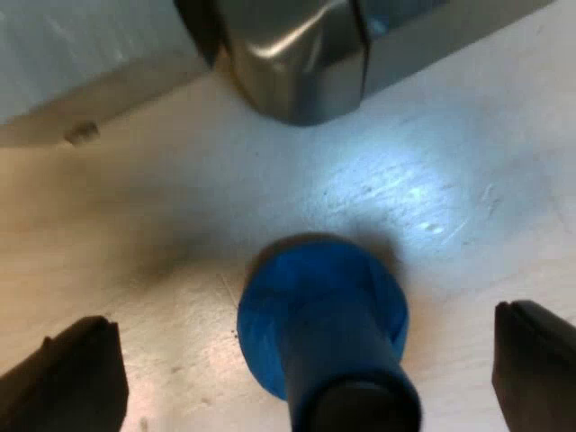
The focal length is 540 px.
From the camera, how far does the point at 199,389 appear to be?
0.171 metres

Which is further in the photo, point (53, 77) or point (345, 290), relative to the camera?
point (345, 290)

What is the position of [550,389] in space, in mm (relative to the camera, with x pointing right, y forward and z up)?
(45, 97, -28)

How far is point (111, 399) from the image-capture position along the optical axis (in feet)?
0.367

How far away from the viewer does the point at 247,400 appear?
173 millimetres

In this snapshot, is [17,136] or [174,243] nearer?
[17,136]

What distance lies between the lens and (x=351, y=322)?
12.4cm

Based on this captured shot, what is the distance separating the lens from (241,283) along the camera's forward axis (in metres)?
0.166

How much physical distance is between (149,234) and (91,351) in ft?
0.208

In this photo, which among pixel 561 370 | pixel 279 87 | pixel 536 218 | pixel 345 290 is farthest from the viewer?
pixel 536 218

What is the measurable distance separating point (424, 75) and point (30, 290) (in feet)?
0.432

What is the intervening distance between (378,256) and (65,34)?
10.5cm

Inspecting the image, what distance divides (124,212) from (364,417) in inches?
3.75

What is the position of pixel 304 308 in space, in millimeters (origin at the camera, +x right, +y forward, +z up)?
(2, 140, -20)

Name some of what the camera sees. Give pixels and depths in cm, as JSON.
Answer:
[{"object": "blue tamper", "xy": [315, 306], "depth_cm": 13.8}, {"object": "table", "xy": [180, 207], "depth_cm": 16.1}]

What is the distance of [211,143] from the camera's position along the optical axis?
159mm

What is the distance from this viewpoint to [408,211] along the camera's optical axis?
167mm

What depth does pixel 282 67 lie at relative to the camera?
4.30 inches
